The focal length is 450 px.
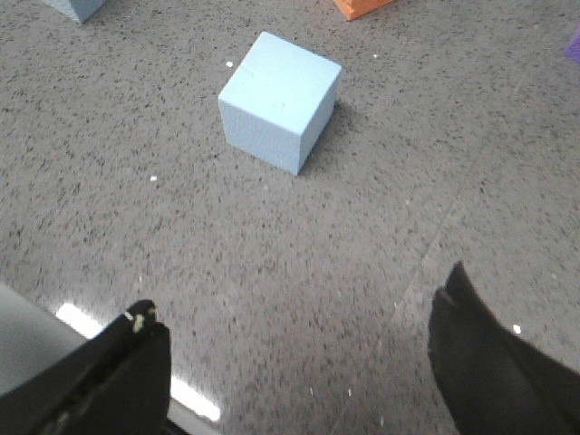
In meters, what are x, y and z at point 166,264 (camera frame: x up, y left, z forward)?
(-0.038, 0.081, 0.300)

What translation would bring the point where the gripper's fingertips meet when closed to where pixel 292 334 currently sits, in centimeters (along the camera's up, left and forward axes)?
(-5.0, 0.0, 17.0)

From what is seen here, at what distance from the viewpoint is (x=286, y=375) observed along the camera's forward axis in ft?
0.91

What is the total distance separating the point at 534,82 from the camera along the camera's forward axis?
1.195 feet

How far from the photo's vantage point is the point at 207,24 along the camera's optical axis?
0.37m

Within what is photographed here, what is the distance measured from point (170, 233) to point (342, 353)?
139 mm

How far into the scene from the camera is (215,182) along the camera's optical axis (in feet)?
1.06

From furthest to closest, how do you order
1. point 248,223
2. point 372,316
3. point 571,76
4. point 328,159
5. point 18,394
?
point 571,76 → point 328,159 → point 248,223 → point 372,316 → point 18,394

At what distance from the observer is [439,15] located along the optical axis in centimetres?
38.5

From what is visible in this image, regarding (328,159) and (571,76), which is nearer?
(328,159)

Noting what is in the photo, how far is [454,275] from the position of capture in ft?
0.38

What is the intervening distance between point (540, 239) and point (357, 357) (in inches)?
6.11

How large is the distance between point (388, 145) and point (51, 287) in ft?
0.84

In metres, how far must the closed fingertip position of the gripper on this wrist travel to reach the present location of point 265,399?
0.18

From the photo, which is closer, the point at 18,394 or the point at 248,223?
the point at 18,394

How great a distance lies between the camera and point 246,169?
32.8 centimetres

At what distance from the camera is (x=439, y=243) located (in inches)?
12.31

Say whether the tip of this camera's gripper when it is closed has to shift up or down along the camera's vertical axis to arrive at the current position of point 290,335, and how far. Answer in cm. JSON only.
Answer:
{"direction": "down", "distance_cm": 5.1}

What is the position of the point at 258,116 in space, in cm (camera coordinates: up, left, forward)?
(5.6, 1.8, 27.6)

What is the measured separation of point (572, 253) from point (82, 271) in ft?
1.10

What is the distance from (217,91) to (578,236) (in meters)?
0.28

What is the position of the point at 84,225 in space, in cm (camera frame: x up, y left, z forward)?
(-1.2, 13.9, 30.8)

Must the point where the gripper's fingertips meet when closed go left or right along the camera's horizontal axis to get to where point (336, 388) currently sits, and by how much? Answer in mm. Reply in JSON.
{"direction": "right", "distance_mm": 28}

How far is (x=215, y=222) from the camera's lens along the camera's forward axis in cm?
31.2

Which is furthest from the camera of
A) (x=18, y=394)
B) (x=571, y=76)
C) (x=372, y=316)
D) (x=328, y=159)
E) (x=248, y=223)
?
(x=571, y=76)

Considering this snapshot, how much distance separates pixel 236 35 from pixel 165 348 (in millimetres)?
312
